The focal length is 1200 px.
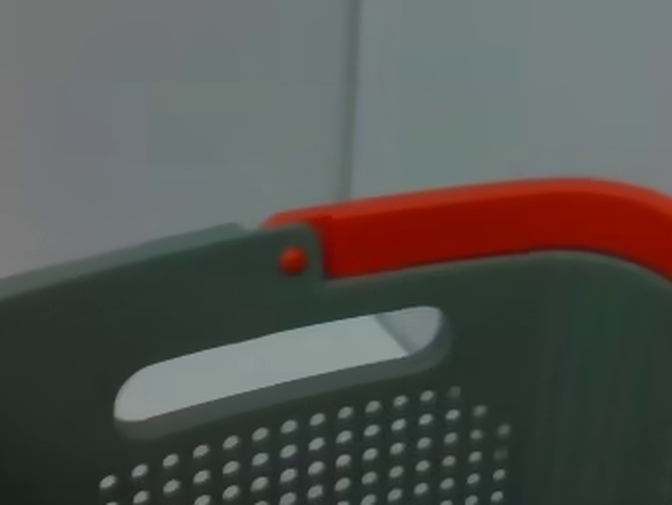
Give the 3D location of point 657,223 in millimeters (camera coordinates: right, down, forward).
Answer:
(106, -9, 392)

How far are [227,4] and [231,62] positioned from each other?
0.105 ft

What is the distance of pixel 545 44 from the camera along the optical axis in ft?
1.842

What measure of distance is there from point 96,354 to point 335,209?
0.277 ft

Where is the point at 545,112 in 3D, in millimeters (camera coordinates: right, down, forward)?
(99, -66, 560)

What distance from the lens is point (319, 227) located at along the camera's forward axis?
37.8 centimetres

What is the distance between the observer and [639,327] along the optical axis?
0.408 meters

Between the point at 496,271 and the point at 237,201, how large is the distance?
0.923 ft

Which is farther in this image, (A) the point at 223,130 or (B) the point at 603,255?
(A) the point at 223,130

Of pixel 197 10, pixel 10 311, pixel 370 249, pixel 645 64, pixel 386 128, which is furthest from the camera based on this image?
pixel 386 128

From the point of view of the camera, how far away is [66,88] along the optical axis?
0.584 meters

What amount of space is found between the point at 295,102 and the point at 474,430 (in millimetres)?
257

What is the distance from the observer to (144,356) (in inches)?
14.54

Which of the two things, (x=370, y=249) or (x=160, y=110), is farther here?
(x=160, y=110)

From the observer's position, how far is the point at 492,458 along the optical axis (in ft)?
1.484

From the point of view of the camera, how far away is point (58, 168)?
60.5 cm

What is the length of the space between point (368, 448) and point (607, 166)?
18.6 cm

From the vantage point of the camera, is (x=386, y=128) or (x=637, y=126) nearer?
(x=637, y=126)

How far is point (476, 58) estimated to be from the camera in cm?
61.6

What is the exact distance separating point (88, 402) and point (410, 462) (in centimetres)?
12.6

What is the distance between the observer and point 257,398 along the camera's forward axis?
1.330ft

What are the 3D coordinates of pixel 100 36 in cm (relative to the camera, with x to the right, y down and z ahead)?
(-11.2, -10.3, 57.7)

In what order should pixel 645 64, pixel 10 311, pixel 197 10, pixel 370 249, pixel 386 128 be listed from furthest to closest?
pixel 386 128
pixel 197 10
pixel 645 64
pixel 370 249
pixel 10 311
